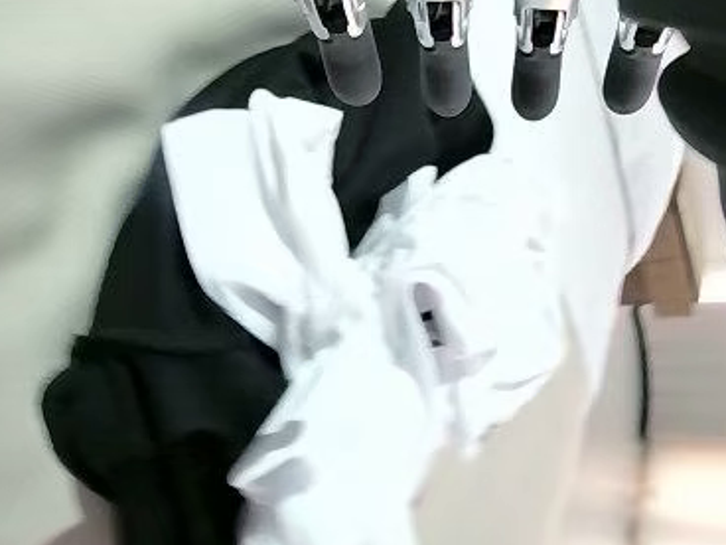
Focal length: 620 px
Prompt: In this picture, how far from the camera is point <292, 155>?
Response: Approximately 31.2cm

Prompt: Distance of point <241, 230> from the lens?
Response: Approximately 30.8cm

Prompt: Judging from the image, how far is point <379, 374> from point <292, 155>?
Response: Approximately 11.8cm

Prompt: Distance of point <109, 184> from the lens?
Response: Approximately 29.3cm

